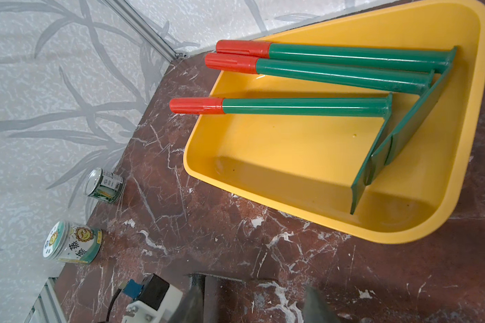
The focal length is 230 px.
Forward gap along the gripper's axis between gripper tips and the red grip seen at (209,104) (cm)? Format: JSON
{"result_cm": 31.2}
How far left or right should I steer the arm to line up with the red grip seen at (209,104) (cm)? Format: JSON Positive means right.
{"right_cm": -7.1}
